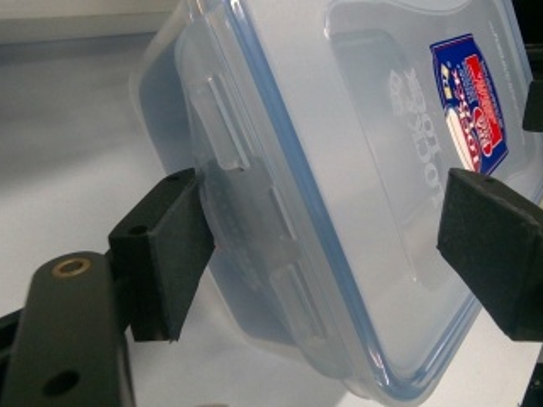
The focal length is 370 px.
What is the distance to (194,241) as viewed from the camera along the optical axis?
94 millimetres

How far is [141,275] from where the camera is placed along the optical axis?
0.252 ft

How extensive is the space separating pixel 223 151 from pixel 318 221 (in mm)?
27

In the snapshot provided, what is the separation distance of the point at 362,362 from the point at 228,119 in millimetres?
66

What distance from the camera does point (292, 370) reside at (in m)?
0.144

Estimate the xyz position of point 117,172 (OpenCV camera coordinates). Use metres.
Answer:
(-0.054, -0.011, 0.135)

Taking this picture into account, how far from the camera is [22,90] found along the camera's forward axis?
0.128 metres

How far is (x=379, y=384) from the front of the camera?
89mm

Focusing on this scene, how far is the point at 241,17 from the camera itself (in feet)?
0.249

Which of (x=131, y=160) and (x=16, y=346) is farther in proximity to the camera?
(x=131, y=160)

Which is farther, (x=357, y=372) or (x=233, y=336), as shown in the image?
(x=233, y=336)

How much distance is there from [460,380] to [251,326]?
0.134 meters

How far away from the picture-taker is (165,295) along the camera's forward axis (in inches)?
3.07

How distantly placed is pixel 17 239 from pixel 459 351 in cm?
21.4

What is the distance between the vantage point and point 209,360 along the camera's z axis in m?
0.130

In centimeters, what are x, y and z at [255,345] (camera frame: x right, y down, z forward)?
(-0.6, 5.3, 14.0)

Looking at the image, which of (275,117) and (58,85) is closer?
(275,117)
